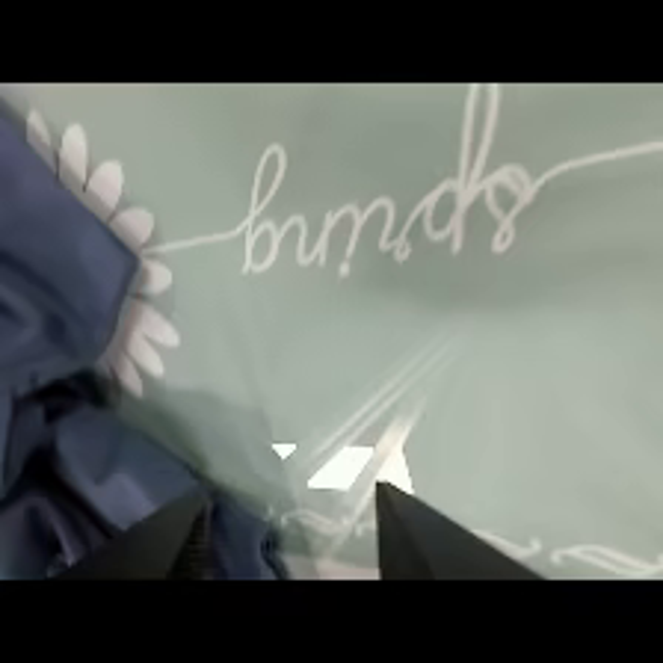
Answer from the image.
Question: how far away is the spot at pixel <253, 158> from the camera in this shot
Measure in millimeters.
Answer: 214 millimeters.

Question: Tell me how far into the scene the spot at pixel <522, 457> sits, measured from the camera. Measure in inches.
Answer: 8.1 inches.

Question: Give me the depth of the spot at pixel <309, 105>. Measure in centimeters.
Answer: 19.6 centimeters.

